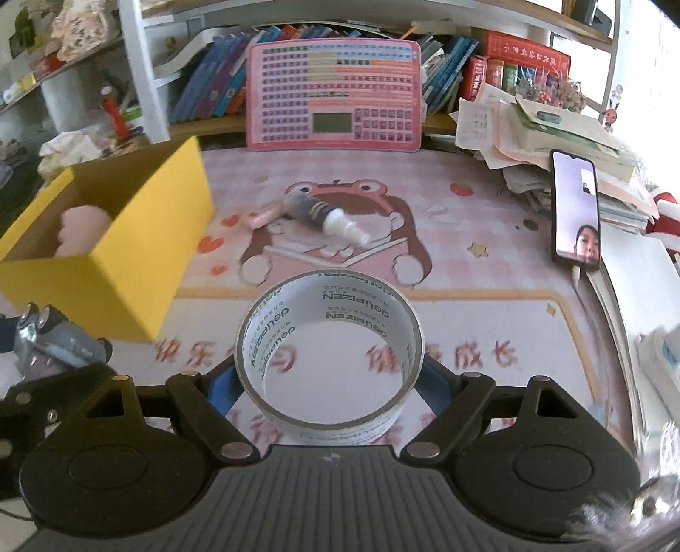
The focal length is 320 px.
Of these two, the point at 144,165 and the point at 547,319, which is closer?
the point at 547,319

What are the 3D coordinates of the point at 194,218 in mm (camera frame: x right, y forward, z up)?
(-162, 352, 77)

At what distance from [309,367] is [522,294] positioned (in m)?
0.234

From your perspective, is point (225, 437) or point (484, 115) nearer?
point (225, 437)

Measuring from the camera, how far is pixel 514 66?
1.566ft

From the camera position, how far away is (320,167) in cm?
48.5

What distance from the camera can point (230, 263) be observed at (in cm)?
34.2

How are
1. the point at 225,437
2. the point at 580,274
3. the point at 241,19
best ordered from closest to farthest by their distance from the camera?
the point at 225,437
the point at 580,274
the point at 241,19

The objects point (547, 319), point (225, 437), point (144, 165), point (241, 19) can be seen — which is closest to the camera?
point (225, 437)

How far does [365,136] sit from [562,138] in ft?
1.092

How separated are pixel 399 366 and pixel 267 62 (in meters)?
0.546

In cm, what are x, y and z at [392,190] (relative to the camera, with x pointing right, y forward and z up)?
(8.9, 43.2, 13.2)

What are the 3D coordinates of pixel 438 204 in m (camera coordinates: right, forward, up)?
(0.149, 0.406, 0.107)

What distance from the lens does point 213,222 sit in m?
0.396

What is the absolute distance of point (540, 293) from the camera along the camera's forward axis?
0.294 m

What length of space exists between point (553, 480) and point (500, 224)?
1.323ft

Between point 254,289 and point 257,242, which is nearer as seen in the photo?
point 254,289

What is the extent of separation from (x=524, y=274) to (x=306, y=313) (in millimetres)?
286

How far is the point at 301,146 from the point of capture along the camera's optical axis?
20.92 inches

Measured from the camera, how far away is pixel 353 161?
19.51 inches

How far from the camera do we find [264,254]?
1.144ft

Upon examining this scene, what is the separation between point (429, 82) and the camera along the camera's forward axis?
51.4cm

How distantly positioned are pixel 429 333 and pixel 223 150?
0.515m
